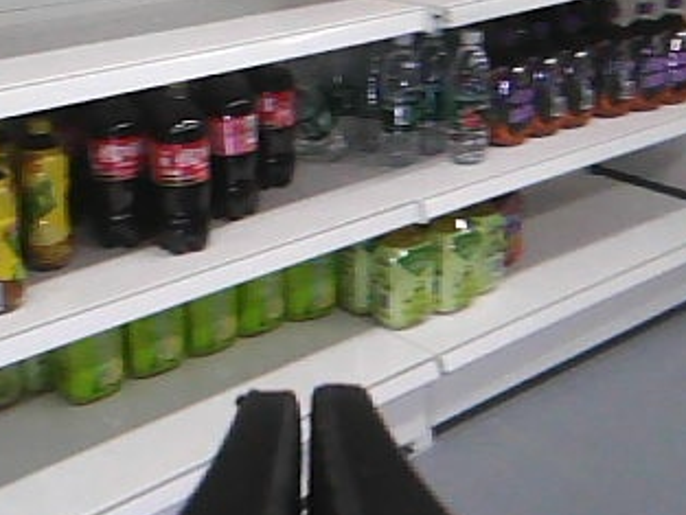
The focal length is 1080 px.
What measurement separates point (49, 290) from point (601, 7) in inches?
48.17

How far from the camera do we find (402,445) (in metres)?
1.784

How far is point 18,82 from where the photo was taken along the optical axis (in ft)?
3.948

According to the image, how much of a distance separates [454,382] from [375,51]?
572 mm

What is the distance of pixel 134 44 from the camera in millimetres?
1370

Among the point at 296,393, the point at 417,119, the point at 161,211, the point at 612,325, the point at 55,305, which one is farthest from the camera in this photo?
the point at 612,325

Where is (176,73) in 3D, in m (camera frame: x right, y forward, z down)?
(-0.205, 1.309, -0.225)

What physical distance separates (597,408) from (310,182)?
642 millimetres

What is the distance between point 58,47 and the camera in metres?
1.359

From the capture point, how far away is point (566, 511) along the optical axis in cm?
166.5

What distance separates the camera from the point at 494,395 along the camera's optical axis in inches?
75.89

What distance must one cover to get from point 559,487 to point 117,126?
0.871 meters

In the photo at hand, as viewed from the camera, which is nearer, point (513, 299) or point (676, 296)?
point (513, 299)

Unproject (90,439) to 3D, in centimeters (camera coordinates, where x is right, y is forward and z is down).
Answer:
(-35.8, 153.9, 25.7)

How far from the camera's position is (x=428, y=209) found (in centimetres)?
170.9

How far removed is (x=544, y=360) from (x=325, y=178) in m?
0.545

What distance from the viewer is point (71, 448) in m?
1.516

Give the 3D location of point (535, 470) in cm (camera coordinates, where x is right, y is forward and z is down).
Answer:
(30.2, 175.5, 33.5)

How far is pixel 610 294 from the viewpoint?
2.013 meters

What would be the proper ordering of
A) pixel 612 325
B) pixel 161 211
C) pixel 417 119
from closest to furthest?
pixel 161 211, pixel 417 119, pixel 612 325

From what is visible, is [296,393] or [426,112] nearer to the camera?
[296,393]

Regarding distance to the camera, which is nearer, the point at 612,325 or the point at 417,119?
the point at 417,119

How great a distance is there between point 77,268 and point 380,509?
1.405 meters
